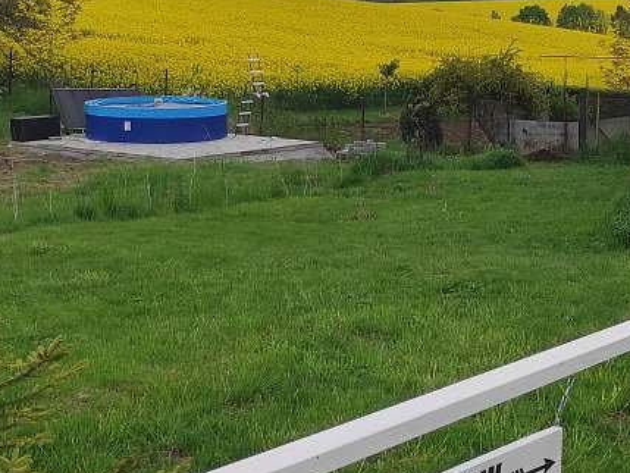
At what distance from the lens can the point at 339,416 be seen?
558 cm

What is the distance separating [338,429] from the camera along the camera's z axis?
7.06 feet

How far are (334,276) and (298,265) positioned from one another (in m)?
0.81

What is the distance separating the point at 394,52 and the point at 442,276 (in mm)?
27737

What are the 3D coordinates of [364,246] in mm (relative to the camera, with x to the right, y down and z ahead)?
(457, 86, 11204)

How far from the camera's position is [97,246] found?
36.9 ft

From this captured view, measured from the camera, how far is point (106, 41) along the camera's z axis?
110 ft

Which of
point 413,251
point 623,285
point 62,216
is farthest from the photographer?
point 62,216

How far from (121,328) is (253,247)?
12.3 ft

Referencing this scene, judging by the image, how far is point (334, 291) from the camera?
872 centimetres

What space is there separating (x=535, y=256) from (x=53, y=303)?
3974 millimetres

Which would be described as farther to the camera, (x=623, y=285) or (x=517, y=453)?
(x=623, y=285)

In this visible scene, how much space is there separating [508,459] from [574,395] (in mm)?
3435

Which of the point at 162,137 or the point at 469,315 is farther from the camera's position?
the point at 162,137

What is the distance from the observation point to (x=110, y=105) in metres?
24.4

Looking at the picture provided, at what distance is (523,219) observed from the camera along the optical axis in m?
12.9

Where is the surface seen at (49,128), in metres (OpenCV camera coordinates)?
(-5.04, -2.07, 24.56)

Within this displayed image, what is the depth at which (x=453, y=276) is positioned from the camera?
9.05 m

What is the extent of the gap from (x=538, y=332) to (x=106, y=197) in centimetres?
815

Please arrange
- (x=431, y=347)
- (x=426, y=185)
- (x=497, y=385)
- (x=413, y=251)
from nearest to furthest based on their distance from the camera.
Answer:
1. (x=497, y=385)
2. (x=431, y=347)
3. (x=413, y=251)
4. (x=426, y=185)

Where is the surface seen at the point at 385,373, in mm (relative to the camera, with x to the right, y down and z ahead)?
(360, 692, 6293)

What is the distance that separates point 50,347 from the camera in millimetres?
3020

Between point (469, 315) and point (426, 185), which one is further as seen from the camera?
point (426, 185)
